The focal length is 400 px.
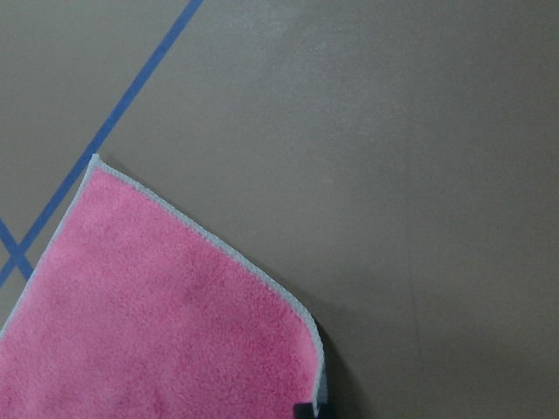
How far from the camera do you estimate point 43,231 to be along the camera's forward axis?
296 mm

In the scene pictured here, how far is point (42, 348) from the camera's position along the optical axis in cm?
26.9

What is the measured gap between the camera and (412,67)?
0.686 feet

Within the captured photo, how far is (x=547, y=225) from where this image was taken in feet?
0.568

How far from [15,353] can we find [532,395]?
1.020 ft

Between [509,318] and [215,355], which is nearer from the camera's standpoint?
[509,318]

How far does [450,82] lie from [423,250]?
0.085 meters

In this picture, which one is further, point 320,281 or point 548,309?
point 320,281

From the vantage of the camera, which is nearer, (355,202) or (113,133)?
(355,202)

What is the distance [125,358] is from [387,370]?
0.153 meters

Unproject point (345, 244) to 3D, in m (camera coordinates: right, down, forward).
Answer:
(0.034, 0.019, 0.206)

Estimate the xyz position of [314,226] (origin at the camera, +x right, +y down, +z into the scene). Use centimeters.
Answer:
(1.8, 1.0, 21.4)

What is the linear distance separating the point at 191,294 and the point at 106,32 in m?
0.216

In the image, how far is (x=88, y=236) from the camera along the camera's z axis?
271 mm

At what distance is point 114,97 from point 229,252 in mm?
152

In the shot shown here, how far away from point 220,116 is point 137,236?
0.303ft

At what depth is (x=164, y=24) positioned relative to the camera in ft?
0.934

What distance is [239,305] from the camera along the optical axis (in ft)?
0.716

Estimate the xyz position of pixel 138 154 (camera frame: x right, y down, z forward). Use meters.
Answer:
(-0.095, -0.036, 0.272)

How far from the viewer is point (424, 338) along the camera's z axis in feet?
0.603

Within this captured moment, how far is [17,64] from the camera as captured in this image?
1.137ft

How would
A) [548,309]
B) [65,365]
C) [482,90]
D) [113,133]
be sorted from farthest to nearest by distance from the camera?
[113,133] > [65,365] > [482,90] > [548,309]

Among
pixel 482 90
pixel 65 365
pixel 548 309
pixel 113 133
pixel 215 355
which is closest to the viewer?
pixel 548 309
